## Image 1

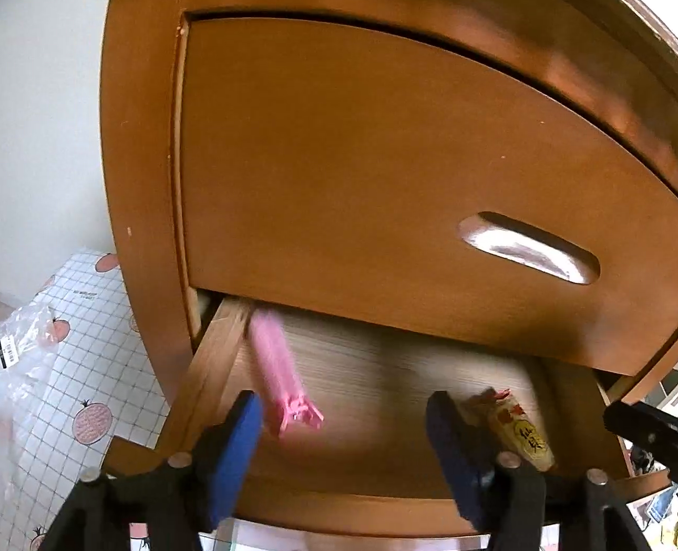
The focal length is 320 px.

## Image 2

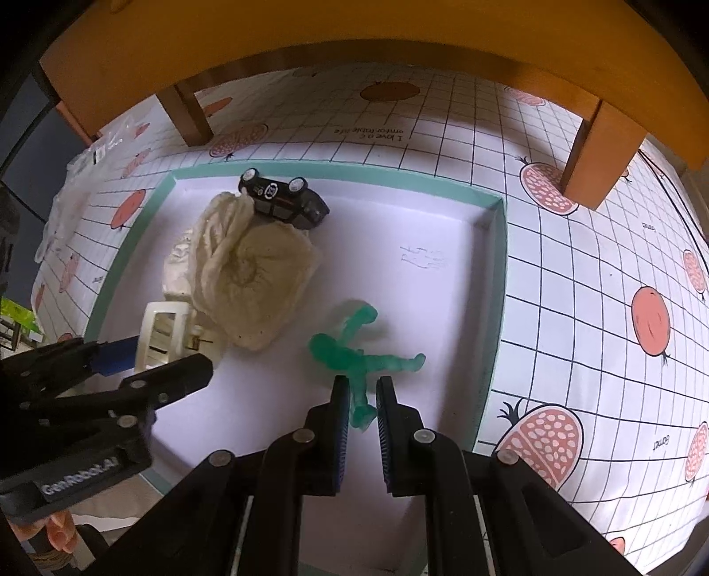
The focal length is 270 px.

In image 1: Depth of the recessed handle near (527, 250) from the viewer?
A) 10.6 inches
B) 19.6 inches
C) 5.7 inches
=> C) 5.7 inches
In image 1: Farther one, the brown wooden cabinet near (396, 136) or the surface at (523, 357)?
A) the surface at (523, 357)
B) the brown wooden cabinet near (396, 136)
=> A) the surface at (523, 357)
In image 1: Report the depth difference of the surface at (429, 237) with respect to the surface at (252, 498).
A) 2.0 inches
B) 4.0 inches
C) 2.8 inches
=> A) 2.0 inches
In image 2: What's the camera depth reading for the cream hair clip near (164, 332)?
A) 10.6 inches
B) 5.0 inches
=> B) 5.0 inches
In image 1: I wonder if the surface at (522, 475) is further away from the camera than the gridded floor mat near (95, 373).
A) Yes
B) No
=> B) No
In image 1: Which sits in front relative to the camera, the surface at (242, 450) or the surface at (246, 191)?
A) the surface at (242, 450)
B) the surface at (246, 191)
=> A) the surface at (242, 450)
